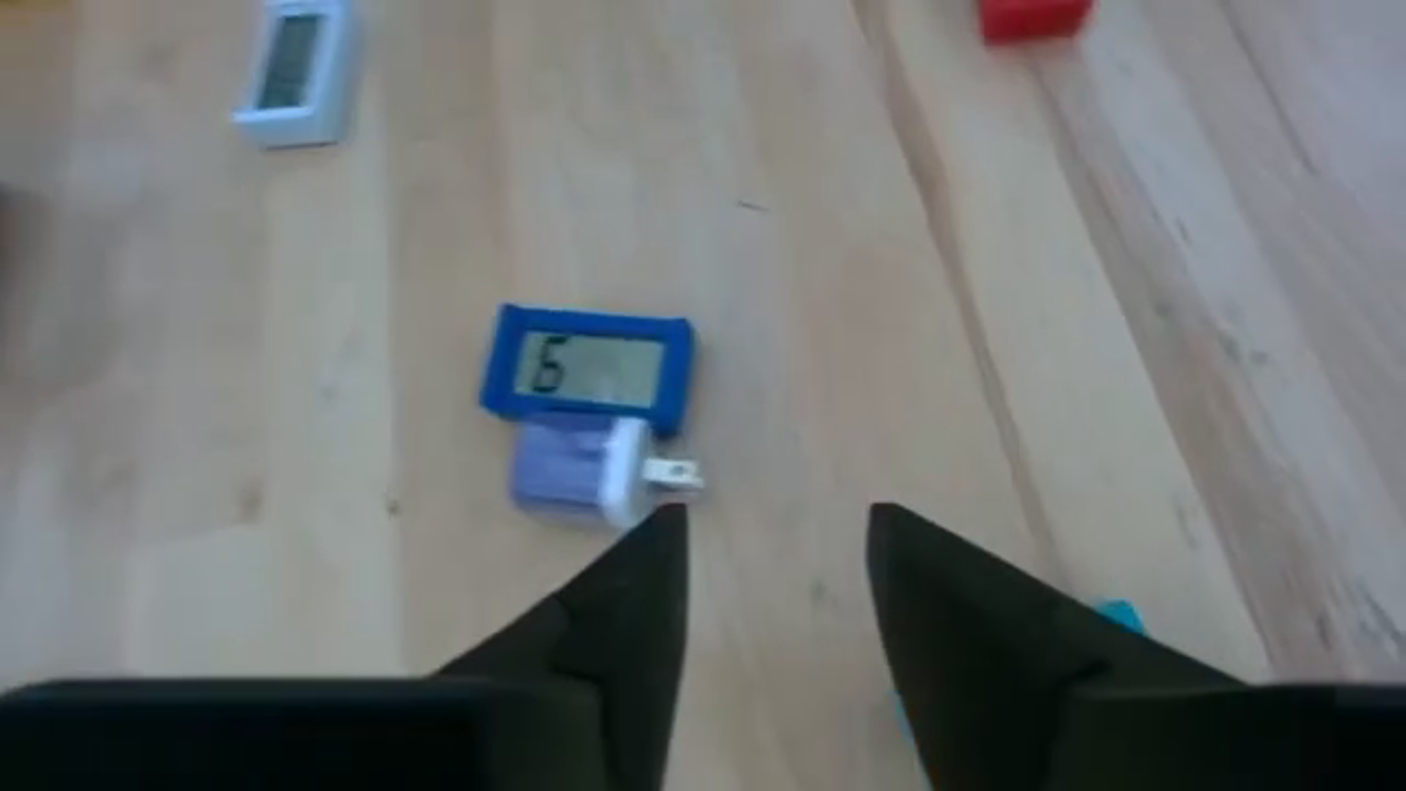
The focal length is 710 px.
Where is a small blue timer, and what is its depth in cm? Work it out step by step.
Location: (603, 363)
Edges: (491, 357), (687, 379)
Apparent size = √((687 - 491)² + (379 - 357)²) = 197 px
Physical size ≈ 6.2 cm
Depth = focal length · physical size / apparent size = 710 · 6.2 / 197 = 22.3 cm
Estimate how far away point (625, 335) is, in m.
0.22
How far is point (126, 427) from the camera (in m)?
0.25
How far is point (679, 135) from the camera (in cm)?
25.6
